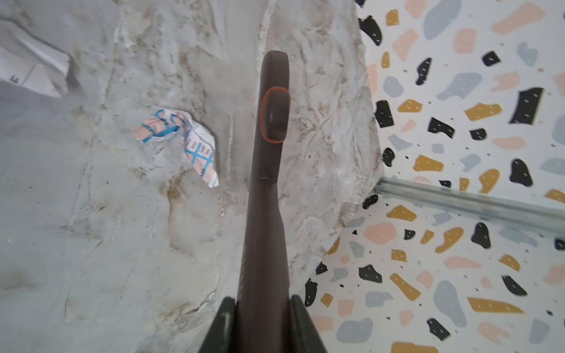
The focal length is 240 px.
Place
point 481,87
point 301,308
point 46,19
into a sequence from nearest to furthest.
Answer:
point 301,308 < point 46,19 < point 481,87

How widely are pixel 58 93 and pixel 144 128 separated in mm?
62

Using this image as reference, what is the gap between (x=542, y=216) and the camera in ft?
1.367

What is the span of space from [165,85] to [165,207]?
0.355 ft

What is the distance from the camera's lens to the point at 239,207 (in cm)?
28.7

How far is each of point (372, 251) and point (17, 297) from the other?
50.5cm

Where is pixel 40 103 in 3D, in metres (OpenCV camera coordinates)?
(-0.170, -0.048, 0.152)

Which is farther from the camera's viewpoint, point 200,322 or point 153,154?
point 200,322

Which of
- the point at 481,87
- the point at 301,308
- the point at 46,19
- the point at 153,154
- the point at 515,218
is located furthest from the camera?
the point at 515,218

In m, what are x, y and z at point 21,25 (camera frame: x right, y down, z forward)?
(-0.171, -0.093, 0.140)

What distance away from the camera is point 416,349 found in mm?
367

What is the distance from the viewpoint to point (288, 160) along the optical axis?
333mm

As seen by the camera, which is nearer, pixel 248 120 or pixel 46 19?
pixel 46 19

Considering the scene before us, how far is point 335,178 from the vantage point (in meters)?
0.420

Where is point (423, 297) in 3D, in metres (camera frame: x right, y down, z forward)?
(0.226, 0.184, 0.413)

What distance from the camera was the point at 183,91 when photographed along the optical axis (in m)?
0.218

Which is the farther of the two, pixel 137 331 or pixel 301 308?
pixel 137 331

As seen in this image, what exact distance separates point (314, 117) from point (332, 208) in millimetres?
157

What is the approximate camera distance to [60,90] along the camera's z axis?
150 millimetres

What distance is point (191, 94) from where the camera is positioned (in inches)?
8.86

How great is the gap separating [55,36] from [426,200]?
0.602m

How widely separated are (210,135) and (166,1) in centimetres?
11.5

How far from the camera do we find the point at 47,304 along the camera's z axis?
17.3 centimetres
